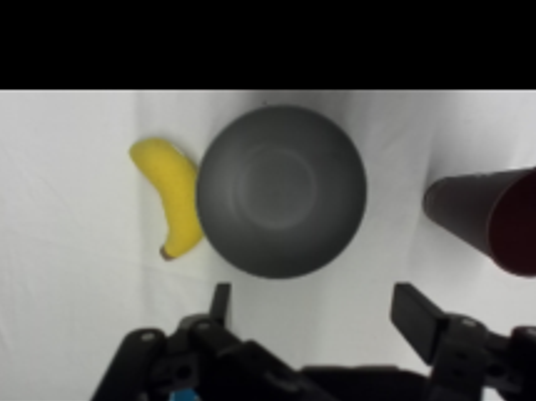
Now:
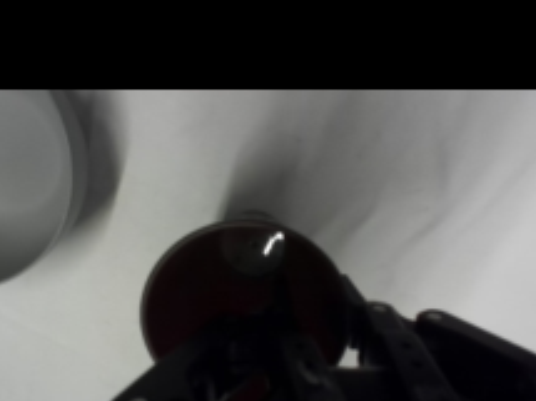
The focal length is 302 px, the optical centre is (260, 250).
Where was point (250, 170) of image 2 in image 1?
[434, 153]
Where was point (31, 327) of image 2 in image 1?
[300, 303]
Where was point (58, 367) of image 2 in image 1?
[320, 327]
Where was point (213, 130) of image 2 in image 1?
[405, 135]
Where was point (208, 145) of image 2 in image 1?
[403, 146]
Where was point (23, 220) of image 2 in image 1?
[295, 230]
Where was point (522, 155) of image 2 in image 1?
out of view
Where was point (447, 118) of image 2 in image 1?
out of view
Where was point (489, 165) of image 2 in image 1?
out of view
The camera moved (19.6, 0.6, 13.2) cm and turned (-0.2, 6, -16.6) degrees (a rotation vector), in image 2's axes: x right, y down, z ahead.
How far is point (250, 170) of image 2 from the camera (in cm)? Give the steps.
Match in image 1: (434, 153)
Lens distortion: small
Corrected for the turn = (434, 153) rotated by (0.2, -6, 16.6) degrees = (414, 204)
Shift in x = 414 - 250 = 164 px
Pixels from centre = 414 - 260 = 154 px
Depth = (focal length * move right - pixels from centre * move ahead) / shift = (302 * 19.6 - 154 * 13.2) / 164 = (5919.2 - 2032.8) / 164 = 3886.4 / 164 = 23.7 cm
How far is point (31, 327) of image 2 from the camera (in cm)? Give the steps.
Match in image 1: (300, 303)
Lens distortion: small
Corrected for the turn = (300, 303) rotated by (0.2, -6, 16.6) degrees = (252, 306)
Shift in x = 252 - 31 = 221 px
Pixels from centre = 252 - 260 = -8 px
Depth = (focal length * move right - pixels from centre * move ahead) / shift = (302 * 19.6 - (-8) * 13.2) / 221 = (5919.2 - (-105.6)) / 221 = 6024.8 / 221 = 27.3 cm
